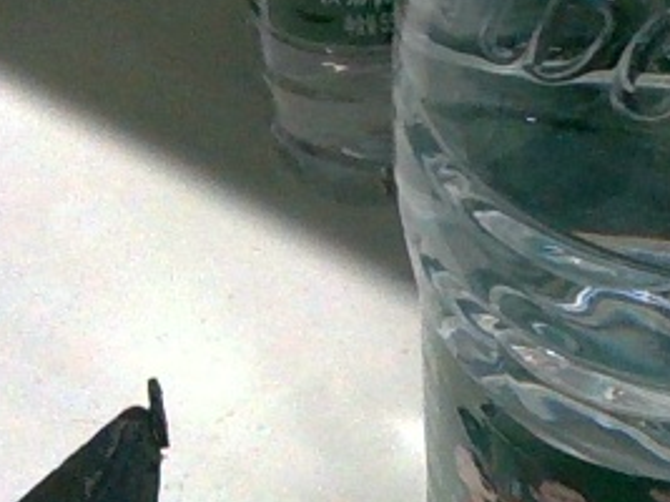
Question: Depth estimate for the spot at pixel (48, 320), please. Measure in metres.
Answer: 0.279

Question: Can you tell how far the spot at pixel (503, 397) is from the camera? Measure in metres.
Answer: 0.103

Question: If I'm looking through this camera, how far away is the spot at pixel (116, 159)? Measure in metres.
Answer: 0.320

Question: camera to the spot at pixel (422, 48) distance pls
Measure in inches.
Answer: 3.5

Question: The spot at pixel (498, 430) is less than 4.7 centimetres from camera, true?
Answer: no

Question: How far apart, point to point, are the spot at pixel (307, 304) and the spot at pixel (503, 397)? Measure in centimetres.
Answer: 17.2

